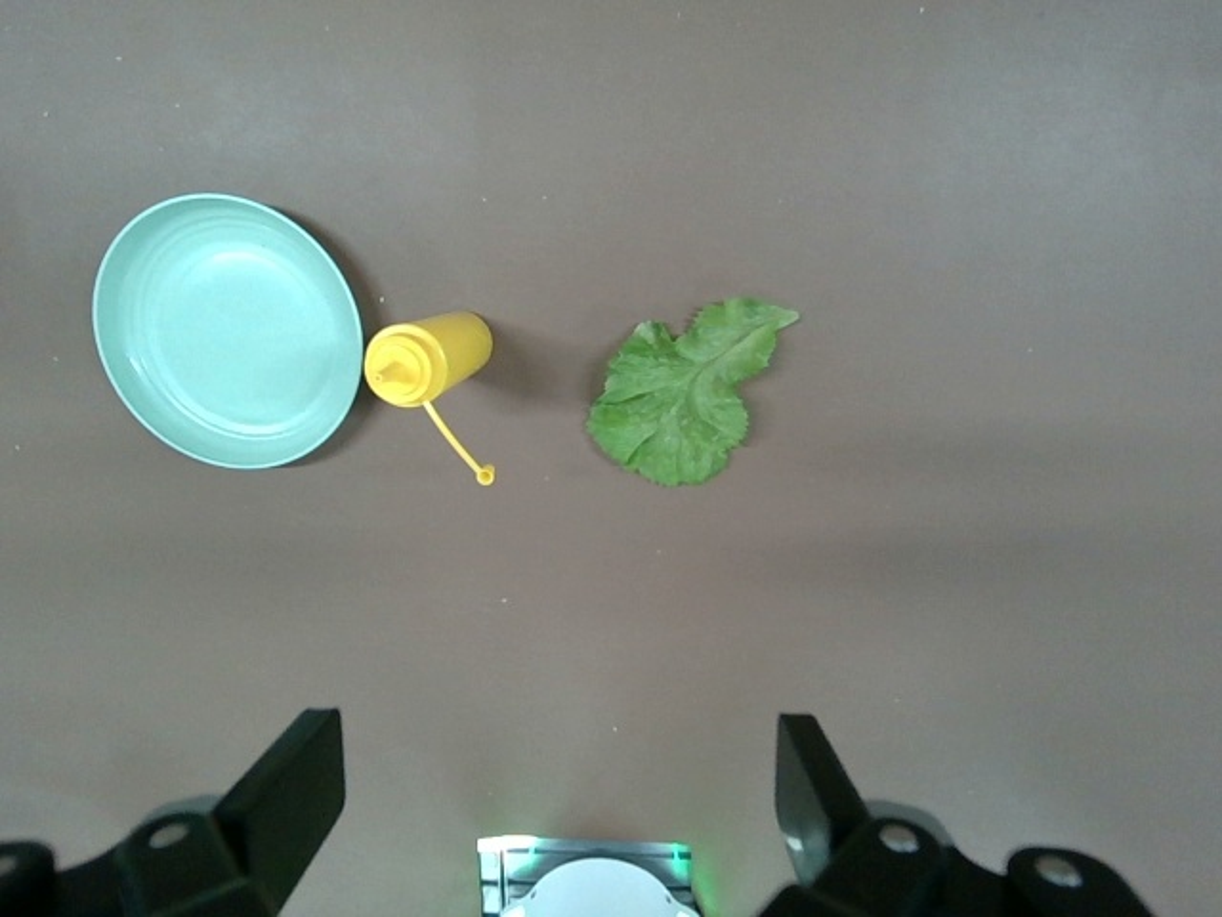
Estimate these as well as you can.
Operator: Hey, quick one: which is bigger in the real world, the mint green plate at pixel <228, 331> or the lettuce leaf?
Robot: mint green plate
Operator: Judging by the photo, is the yellow squeeze bottle more to the left or more to the right than the lettuce leaf?
Robot: left
Operator: If the mint green plate at pixel <228, 331> marks the destination, how far should the lettuce leaf at pixel <682, 390> travel left/right, up/down and forward/back as the camera sees it? (Unit: metres) Use signs: + is right and up and forward.
Robot: (-0.340, 0.046, 0.006)
